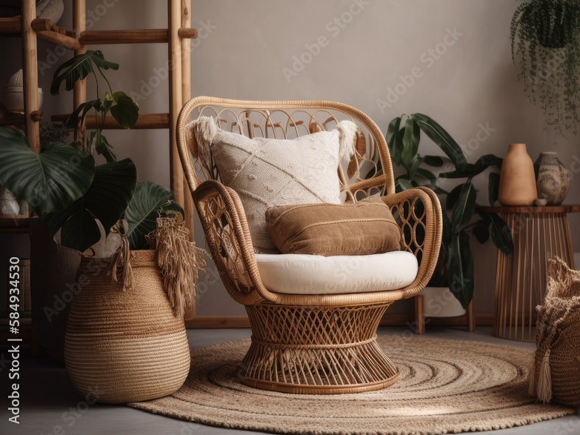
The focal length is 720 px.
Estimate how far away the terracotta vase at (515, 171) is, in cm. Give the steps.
Edge pixels: (518, 143), (518, 206)
Real size ≈ 27.7 cm
Size in the image = 206 − 143 = 63 px
Depth = focal length × real size / size in the image = 720 × 27.7 / 63 = 316.6 cm
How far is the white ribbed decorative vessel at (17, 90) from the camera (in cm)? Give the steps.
Edge pixels: (22, 68), (22, 112)
Real size ≈ 18.1 cm
Size in the image = 112 − 68 = 44 px
Depth = focal length × real size / size in the image = 720 × 18.1 / 44 = 296.2 cm
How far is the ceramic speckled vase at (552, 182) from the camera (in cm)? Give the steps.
Edge pixels: (549, 151), (555, 205)
Real size ≈ 24.0 cm
Size in the image = √((555 − 549)² + (205 − 151)²) = 54 px
Depth = focal length × real size / size in the image = 720 × 24.0 / 54 = 320.0 cm
